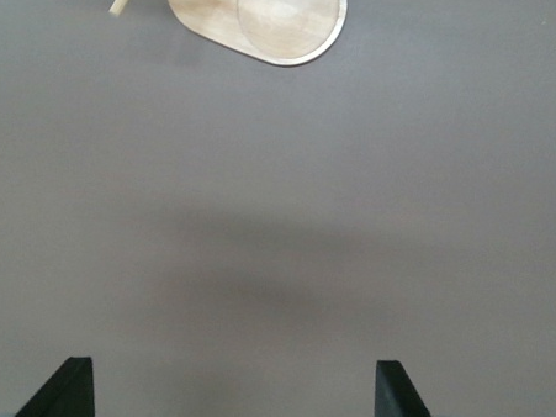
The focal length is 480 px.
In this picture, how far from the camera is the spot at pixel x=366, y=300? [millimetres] Its depth is about 614 millimetres.
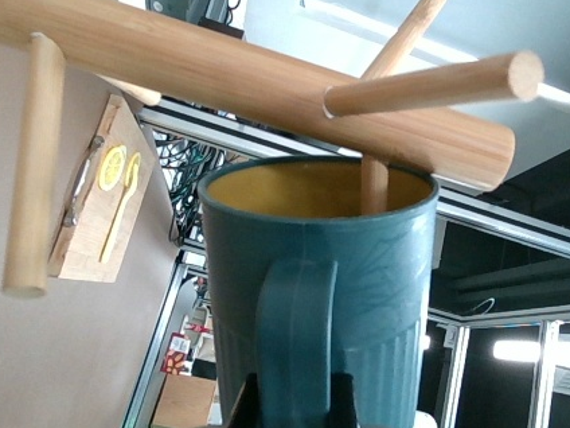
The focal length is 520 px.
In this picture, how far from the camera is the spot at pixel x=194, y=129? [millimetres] Its depth is about 807 millimetres.
